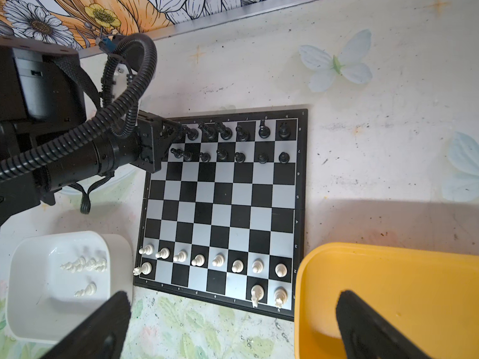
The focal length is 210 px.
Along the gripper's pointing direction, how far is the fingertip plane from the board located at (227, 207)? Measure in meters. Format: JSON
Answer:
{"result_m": 0.224}
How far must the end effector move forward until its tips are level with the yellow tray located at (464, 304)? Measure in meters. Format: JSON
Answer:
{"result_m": 0.098}
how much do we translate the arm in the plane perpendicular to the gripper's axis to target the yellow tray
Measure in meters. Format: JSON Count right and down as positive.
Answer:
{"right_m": 0.273, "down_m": 0.145}
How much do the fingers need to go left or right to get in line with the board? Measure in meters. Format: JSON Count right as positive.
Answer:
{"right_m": -0.006}
